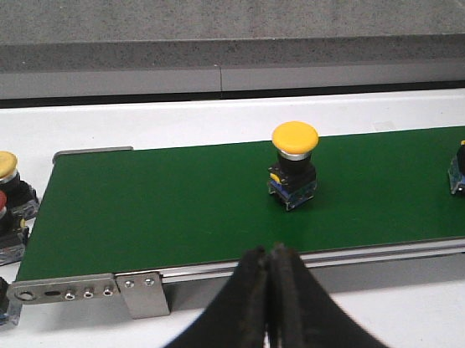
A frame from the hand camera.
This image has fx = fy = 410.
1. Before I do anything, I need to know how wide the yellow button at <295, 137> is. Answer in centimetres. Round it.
4 cm
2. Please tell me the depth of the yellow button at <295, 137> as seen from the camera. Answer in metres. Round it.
0.33 m
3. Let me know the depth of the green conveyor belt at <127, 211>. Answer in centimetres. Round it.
37 cm
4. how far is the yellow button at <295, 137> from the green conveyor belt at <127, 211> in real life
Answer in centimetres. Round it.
16 cm
